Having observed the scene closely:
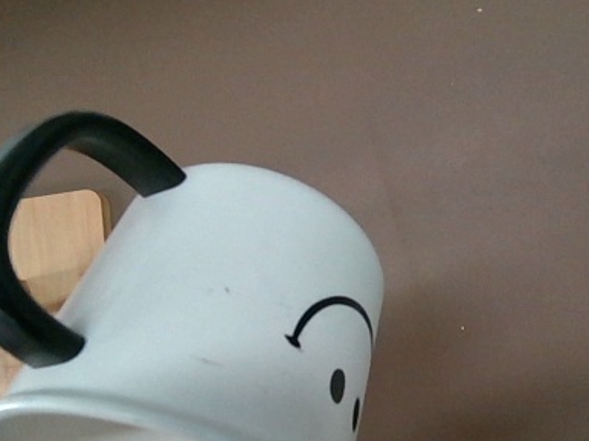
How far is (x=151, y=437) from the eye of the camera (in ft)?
0.572

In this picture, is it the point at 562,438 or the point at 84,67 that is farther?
the point at 84,67

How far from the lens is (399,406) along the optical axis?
0.415 metres

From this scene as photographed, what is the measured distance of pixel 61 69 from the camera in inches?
20.52

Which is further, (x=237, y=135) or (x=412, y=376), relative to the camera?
(x=237, y=135)

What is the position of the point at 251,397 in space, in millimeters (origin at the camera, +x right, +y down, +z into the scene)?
(-8, 35, 115)

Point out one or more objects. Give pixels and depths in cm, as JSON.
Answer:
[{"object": "cup", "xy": [188, 342], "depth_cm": 11.8}]

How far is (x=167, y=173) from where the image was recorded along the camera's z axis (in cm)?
15.3

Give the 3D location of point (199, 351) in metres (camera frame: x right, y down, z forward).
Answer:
(-0.018, 0.026, 0.117)

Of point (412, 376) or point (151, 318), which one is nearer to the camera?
point (151, 318)

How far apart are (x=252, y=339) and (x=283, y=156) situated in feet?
1.140

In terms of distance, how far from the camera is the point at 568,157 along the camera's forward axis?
1.330ft

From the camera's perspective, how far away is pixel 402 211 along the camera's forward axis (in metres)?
0.433

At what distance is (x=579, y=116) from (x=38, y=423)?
39.1 cm

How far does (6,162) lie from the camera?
4.58 inches

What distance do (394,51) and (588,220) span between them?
189mm

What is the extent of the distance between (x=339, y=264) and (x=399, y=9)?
13.97 inches

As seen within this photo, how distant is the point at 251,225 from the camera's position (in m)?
0.142
